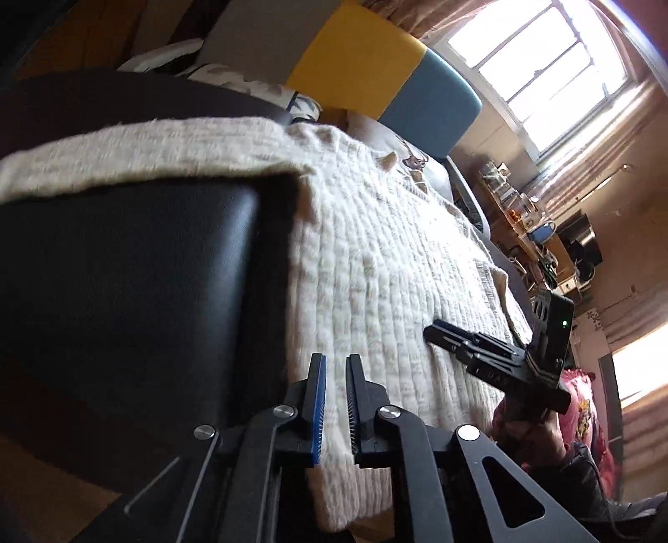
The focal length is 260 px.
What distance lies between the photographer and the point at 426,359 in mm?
240

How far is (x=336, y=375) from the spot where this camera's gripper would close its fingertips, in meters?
0.055

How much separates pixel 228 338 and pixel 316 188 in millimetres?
169

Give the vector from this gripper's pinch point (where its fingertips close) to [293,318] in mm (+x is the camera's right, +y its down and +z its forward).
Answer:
(-29, -16, 56)

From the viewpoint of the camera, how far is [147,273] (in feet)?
0.510

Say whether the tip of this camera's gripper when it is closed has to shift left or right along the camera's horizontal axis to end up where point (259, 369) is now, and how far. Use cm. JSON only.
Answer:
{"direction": "left", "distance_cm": 5.2}

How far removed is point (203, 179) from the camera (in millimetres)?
219

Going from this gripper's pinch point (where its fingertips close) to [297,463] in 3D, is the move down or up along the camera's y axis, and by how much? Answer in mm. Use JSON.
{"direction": "down", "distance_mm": 18}

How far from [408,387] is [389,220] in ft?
0.726

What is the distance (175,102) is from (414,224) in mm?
426

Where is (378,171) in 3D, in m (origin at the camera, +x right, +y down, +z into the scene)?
(0.077, -0.204, 0.397)

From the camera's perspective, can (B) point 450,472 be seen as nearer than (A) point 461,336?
Yes

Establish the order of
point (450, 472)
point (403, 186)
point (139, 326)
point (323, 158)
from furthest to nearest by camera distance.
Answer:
1. point (403, 186)
2. point (323, 158)
3. point (139, 326)
4. point (450, 472)

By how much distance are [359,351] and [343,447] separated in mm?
79

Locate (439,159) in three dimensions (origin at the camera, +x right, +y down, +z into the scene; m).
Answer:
(0.476, -0.594, 0.973)

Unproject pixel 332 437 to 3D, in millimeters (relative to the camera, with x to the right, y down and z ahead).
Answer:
(0, 96, 151)

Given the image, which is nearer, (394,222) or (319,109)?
(394,222)

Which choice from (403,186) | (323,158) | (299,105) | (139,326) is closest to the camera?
(139,326)

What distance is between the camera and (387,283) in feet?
0.863

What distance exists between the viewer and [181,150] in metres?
0.204

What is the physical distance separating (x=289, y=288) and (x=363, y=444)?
0.475 ft

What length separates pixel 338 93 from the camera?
73.3 cm

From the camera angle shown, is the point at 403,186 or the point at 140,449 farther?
the point at 403,186

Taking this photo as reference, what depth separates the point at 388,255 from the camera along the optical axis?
0.947ft

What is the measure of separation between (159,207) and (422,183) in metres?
0.464

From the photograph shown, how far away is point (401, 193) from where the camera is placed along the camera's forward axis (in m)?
0.407

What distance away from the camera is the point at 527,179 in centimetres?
129.1
